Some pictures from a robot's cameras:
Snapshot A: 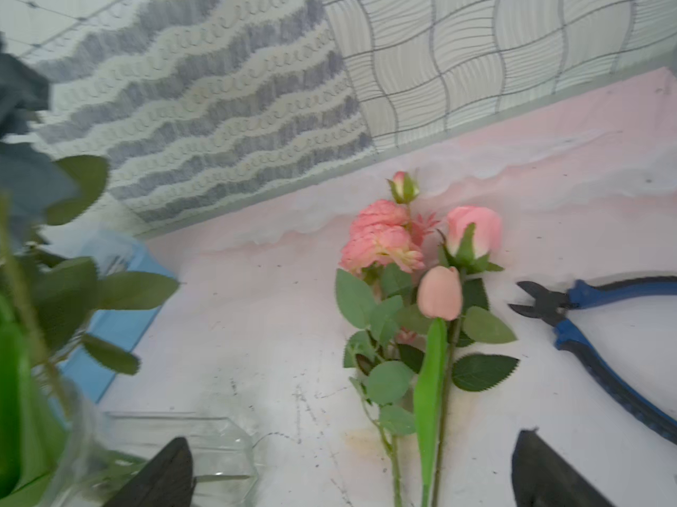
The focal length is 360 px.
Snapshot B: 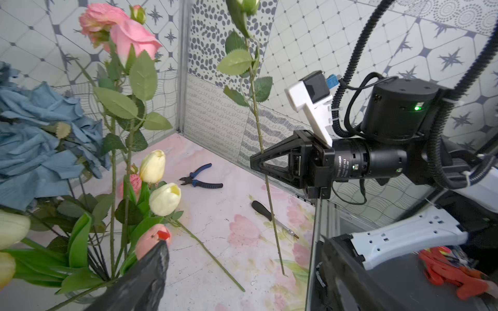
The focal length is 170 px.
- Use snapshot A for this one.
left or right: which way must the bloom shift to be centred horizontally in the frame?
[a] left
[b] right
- a
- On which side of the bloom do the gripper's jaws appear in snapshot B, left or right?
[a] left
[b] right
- b
